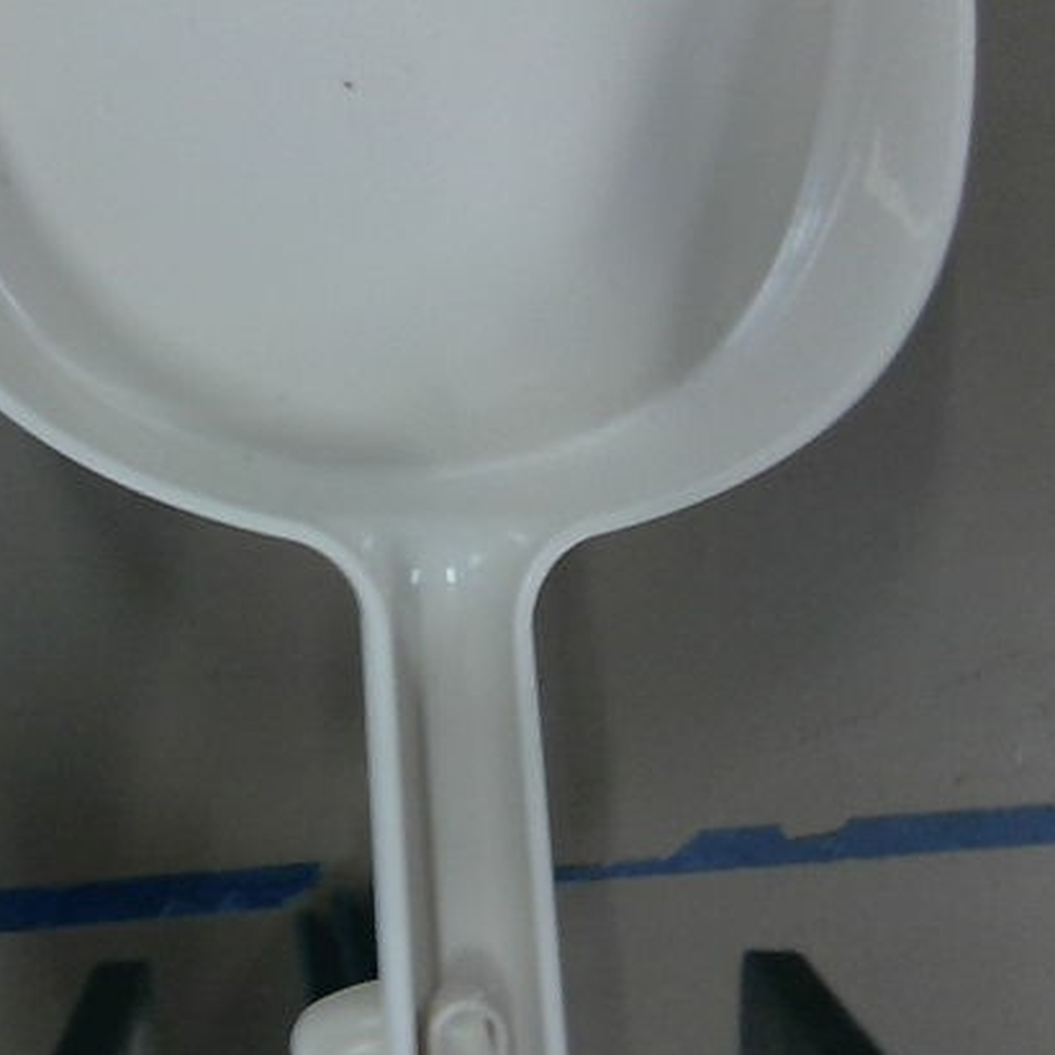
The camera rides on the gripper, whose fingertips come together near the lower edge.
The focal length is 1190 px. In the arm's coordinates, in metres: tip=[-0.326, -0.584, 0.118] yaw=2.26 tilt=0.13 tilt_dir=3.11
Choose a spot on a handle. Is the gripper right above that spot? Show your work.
Handle: at (460, 807)
Where the gripper would land: (408, 919)
Error right in the image ≈ 0.010 m
Error up in the image ≈ 0.017 m
Image right, in the arm's axes = (cos(yaw), sin(yaw)) = (cos(2.26), sin(2.26)) = (-0.636, 0.772)
Image up, in the arm's axes = (-sin(yaw), cos(yaw)) = (-0.772, -0.636)
Move = error right × image right + error up × image up = 0.010 × (-0.636, 0.772) + 0.017 × (-0.772, -0.636) = (-0.019, -0.003) m
New position = tip + move = (-0.326, -0.584) + (-0.019, -0.003) = (-0.345, -0.587) m
Distance to move = √((-0.019)² + (-0.003)²) = 0.019 m
Lined up (within 0.02 m)? 0.019 < 0.02, so yes
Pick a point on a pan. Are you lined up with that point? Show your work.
Pan: at (396, 214)
Where the gripper would land: (408, 919)
Error right in the image ≈ 0.009 m
Error up in the image ≈ 0.137 m
Image right, in the arm's axes = (cos(yaw), sin(yaw)) = (cos(2.26), sin(2.26)) = (-0.636, 0.772)
Image up, in the arm's axes = (-sin(yaw), cos(yaw)) = (-0.772, -0.636)
Move = error right × image right + error up × image up = 0.009 × (-0.636, 0.772) + 0.137 × (-0.772, -0.636) = (-0.111, -0.080) m
New position = tip + move = (-0.326, -0.584) + (-0.111, -0.080) = (-0.437, -0.664) m
Distance to move = √((-0.111)² + (-0.080)²) = 0.137 m
Lined up (within 0.02 m)? 0.137 ≥ 0.02, so no
